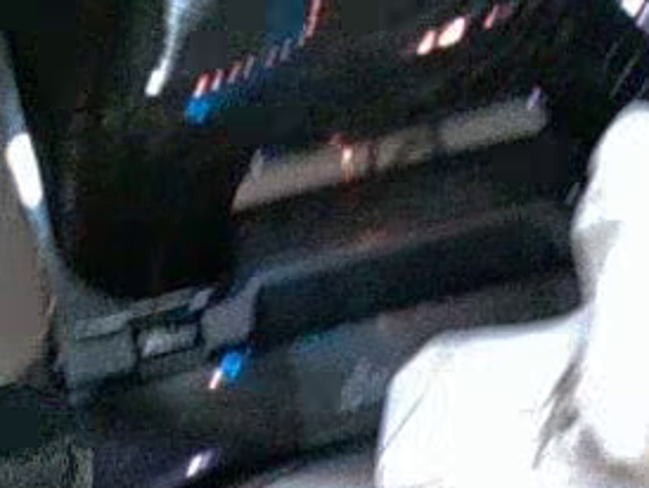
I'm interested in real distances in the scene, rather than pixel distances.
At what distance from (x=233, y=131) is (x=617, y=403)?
0.435 meters

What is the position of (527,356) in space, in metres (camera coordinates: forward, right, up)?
(0.368, 0.077, -0.044)

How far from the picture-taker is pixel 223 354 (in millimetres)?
688

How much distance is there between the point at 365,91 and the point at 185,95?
120 mm

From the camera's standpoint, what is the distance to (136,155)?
65.3 centimetres

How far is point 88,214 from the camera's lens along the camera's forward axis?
65.9 cm

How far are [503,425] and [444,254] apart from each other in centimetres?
37.8

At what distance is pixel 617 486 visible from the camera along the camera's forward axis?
0.878ft

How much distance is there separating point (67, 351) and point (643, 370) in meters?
0.493

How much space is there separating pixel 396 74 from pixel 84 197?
22.7cm

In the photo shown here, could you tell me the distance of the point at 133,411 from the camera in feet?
2.150

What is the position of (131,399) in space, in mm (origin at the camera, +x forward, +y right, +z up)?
(665, -136, -110)

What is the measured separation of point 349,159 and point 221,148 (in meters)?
0.090

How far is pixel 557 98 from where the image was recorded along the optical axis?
27.04 inches

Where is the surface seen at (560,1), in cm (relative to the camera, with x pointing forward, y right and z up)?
(66.5, 15.7, 16.0)

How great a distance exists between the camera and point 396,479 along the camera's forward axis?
0.345 meters

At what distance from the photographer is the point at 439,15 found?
663mm

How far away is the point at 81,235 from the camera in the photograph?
2.174 feet
